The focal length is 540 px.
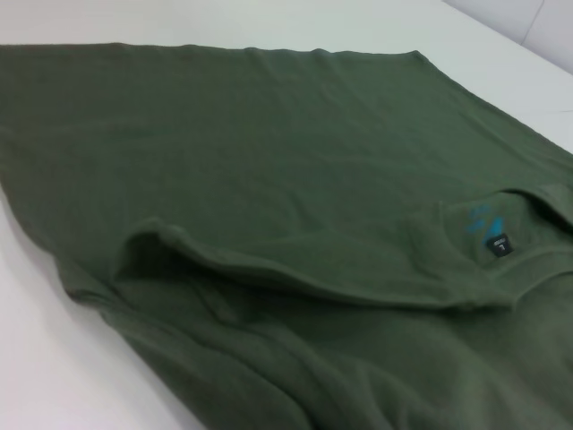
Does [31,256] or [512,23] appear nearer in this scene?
[31,256]

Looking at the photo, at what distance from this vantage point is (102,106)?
40.4 centimetres

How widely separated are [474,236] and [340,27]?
430mm

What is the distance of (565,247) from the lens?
0.403 m

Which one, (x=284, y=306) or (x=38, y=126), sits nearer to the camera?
(x=284, y=306)

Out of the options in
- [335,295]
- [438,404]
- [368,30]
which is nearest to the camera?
[438,404]

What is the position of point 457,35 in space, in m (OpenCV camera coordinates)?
(0.270, -0.280, 0.840)

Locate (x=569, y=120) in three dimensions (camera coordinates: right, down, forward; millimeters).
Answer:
(344, -117, 657)

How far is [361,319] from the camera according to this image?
293mm

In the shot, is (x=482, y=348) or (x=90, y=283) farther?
(x=482, y=348)

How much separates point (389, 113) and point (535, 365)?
295 millimetres

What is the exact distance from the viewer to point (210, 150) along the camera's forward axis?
39.3 cm

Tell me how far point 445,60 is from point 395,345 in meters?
0.541

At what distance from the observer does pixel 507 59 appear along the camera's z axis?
0.804 meters

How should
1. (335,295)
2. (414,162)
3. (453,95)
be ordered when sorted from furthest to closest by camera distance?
(453,95)
(414,162)
(335,295)

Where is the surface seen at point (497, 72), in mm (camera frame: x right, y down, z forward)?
(290, -196, 738)

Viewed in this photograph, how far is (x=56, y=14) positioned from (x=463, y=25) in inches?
25.75

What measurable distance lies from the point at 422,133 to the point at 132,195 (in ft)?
0.961

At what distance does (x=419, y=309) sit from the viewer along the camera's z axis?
31.4 cm

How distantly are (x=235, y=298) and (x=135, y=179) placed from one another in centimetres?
11.2

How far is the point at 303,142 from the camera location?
1.436 ft

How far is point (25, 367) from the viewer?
22.2 cm

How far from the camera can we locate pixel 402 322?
0.976 feet
